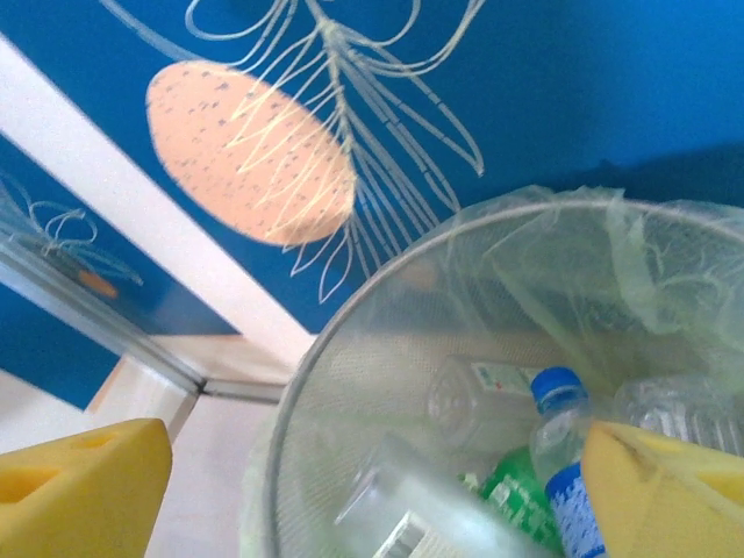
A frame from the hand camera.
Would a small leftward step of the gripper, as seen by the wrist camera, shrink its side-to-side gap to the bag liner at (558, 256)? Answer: no
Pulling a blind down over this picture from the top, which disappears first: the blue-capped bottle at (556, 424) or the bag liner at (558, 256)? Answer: the bag liner
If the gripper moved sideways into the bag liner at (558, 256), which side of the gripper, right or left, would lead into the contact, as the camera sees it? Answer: right
